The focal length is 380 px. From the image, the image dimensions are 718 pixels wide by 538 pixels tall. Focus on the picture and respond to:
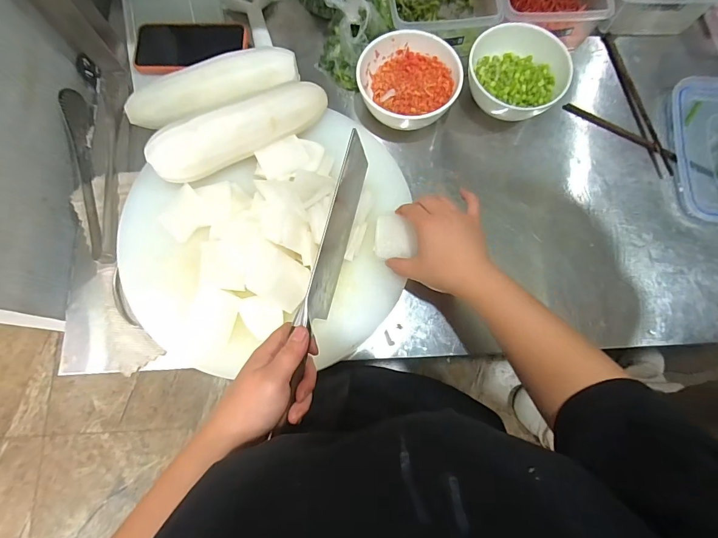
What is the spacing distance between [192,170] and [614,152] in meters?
0.576

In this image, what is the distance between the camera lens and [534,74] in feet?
1.760

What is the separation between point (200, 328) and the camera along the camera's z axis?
0.455 m

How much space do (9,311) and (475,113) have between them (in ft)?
2.166

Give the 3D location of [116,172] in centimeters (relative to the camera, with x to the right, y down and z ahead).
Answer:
(-33.9, -13.5, 53.4)

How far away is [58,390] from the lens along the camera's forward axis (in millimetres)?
1281

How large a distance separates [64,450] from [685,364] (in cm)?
212.5

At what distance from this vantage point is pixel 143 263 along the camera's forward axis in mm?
476

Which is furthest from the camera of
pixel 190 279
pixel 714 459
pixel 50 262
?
pixel 50 262

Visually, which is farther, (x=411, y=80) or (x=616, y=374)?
(x=411, y=80)

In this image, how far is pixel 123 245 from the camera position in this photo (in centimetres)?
48.4

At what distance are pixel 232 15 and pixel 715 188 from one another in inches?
29.82

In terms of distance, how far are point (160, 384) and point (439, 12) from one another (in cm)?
129.9

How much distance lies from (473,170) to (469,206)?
124mm

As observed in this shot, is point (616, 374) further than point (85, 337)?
No

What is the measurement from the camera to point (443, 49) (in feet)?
1.712

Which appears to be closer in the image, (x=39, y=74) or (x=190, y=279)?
(x=190, y=279)

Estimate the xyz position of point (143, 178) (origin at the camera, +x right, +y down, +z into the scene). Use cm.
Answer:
(-28.1, -11.8, 49.8)

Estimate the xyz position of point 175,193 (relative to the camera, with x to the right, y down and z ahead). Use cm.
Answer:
(-23.5, -9.7, 49.0)

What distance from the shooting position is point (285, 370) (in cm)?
31.8

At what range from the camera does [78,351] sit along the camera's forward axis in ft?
1.597

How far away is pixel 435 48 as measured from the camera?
0.528 m

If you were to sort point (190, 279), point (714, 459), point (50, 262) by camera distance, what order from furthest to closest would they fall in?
point (50, 262)
point (190, 279)
point (714, 459)
